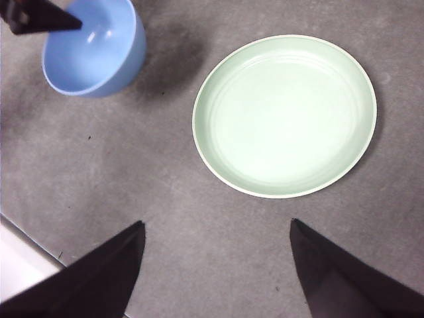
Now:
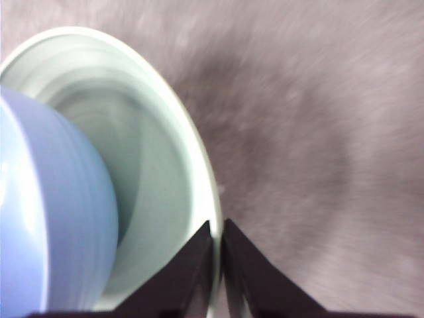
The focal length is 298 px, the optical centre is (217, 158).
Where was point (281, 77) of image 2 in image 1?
[257, 23]
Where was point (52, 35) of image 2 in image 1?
out of view
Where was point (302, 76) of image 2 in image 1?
[268, 24]
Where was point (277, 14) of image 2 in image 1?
out of view
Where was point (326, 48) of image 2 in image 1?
[283, 12]
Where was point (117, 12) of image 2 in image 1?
out of view
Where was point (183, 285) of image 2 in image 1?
on the gripper
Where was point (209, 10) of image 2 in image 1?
out of view
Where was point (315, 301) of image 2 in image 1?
on the gripper
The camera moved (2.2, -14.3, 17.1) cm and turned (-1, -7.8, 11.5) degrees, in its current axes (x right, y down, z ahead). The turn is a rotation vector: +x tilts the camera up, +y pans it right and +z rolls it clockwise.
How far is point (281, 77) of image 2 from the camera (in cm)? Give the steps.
In image 1: (257, 23)
Lens distortion: small
With the camera's turn undone = (257, 23) rotated by (1, 7.8, -11.5) degrees = (270, 4)
Disparity in y = 4 - 77 = -73 px
Pixels from centre = 4 - 158 = -154 px
Depth = (focal length · move down - pixels from centre · move ahead) / disparity = (298 · (-14.3) - (-154) · 17.1) / (-73) = (-4261.4 - (-2633.4)) / (-73) = -1628 / (-73) = 22.3 cm
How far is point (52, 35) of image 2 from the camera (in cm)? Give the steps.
In image 1: out of view, so can't triangulate
Depth ≈ 15.3 cm
